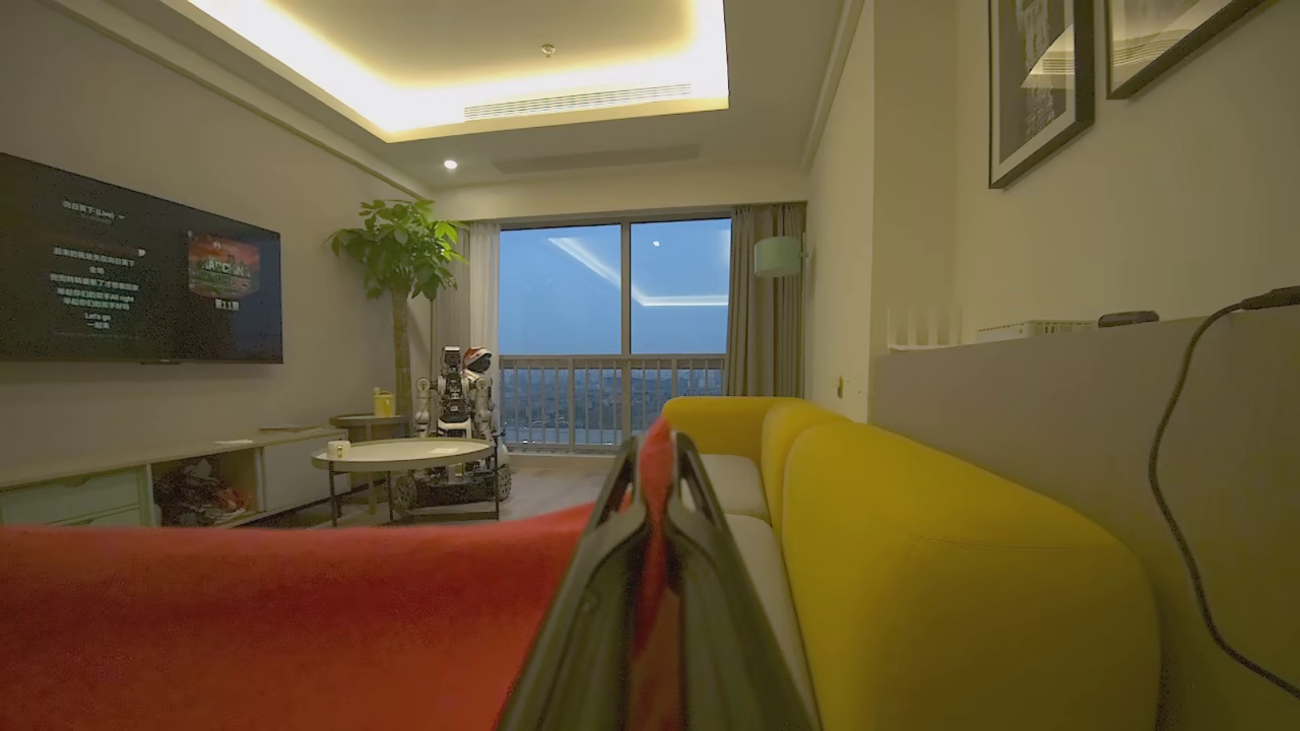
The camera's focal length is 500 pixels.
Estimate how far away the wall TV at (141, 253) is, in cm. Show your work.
True size ≈ 73.3 cm
Edges: (141, 193), (141, 361)
Apparent size = 361 - 193 = 168 px
Depth = focal length * true size / apparent size = 500 * 73.3 / 168 = 218.2 cm
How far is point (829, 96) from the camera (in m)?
2.649
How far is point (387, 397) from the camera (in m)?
3.223
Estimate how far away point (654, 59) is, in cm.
278.2
